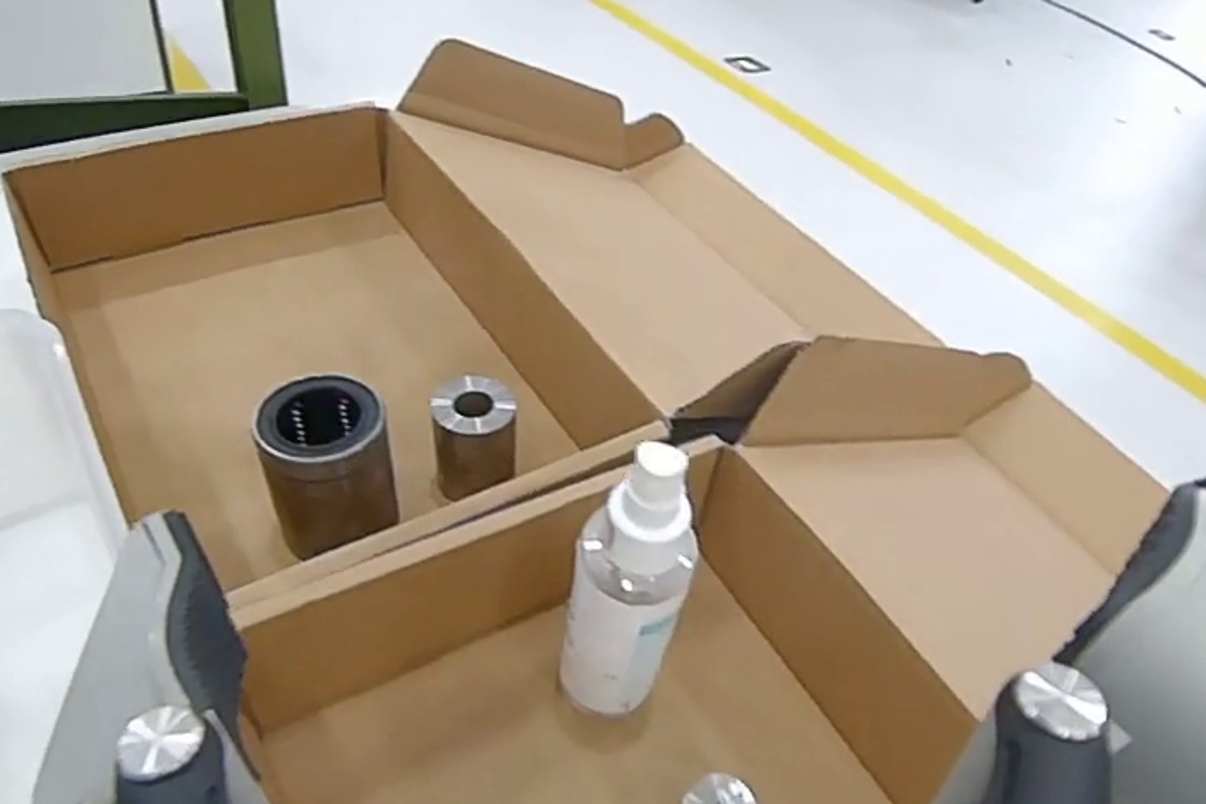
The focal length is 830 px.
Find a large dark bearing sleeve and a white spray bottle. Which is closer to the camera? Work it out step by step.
Large dark bearing sleeve: at (327, 454), depth ≈ 31.8 cm
White spray bottle: at (617, 621), depth ≈ 28.2 cm
Compare the depths: 28.2 < 31.8
Answer: white spray bottle
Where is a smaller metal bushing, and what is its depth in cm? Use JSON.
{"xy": [471, 432], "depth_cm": 36.5}
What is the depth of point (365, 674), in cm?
32.3
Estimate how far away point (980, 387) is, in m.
0.478
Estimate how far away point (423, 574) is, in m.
0.305
